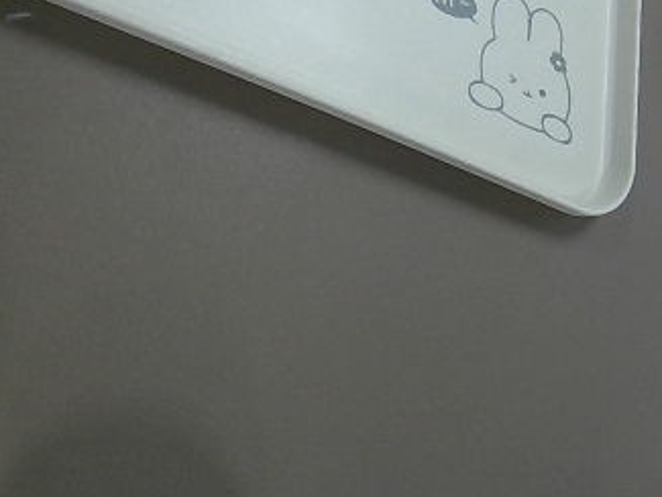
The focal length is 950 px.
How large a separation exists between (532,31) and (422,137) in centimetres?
9.8

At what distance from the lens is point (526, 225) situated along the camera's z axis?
1.305 feet

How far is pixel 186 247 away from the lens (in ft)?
1.03

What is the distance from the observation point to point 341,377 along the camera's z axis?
13.19 inches

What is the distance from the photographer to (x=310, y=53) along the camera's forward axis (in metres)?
0.35

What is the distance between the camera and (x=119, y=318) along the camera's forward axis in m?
0.30

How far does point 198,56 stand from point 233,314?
89 mm

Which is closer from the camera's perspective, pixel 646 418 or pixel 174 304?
pixel 174 304

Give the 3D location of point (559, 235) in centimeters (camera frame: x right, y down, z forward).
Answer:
(9.9, -0.6, 40.7)

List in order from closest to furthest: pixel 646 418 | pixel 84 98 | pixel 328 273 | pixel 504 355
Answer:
pixel 84 98
pixel 328 273
pixel 504 355
pixel 646 418

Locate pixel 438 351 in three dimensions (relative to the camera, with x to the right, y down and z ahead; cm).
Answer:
(4.1, 3.9, 36.0)

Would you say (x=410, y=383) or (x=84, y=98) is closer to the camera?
(x=84, y=98)

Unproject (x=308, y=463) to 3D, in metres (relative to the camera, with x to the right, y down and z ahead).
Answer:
(-0.007, 0.072, 0.322)

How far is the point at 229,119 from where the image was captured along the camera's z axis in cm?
33.3

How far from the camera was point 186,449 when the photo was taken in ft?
0.98

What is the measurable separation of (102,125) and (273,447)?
0.12 meters

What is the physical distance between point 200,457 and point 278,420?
1.18 inches

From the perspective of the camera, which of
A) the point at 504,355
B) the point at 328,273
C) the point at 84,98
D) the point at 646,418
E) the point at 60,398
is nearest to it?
the point at 60,398

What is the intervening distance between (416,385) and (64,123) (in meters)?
0.15

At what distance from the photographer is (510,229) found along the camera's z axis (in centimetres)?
39.2

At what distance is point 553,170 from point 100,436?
8.84 inches

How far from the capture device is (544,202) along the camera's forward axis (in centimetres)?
39.8

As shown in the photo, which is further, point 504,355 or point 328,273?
point 504,355
